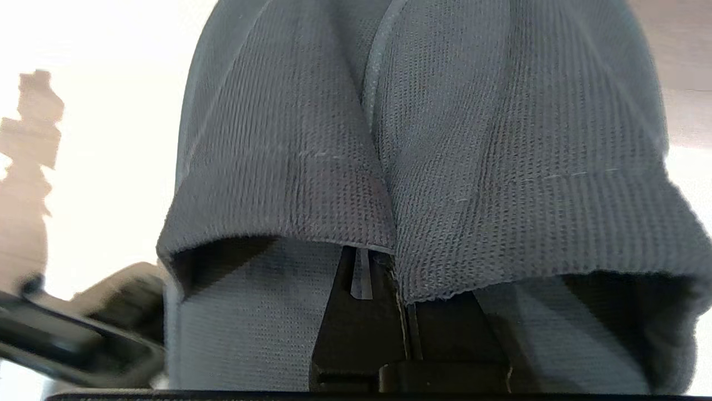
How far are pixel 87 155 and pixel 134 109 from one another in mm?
105

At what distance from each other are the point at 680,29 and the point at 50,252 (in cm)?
90.1

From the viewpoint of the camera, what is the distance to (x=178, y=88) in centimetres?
50.5

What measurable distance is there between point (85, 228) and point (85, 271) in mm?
67

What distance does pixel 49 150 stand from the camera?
54.3cm

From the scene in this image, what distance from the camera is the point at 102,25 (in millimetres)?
515

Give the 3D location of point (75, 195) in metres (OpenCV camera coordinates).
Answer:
(-0.427, -0.007, 0.540)

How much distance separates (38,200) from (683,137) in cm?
88.9

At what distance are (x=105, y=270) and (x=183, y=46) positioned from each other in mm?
353

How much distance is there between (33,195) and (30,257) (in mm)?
98

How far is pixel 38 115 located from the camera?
54.2cm

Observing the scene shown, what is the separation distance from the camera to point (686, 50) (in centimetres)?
40.4

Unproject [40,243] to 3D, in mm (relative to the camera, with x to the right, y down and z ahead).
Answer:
(-495, 67, 555)

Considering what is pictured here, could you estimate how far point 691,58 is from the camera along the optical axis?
0.404 meters

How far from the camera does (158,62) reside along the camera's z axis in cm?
50.6

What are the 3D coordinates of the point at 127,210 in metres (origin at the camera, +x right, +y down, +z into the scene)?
(-0.340, 0.015, 0.529)

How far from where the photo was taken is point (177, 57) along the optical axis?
50.1 centimetres

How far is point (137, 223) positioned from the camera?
52.7cm
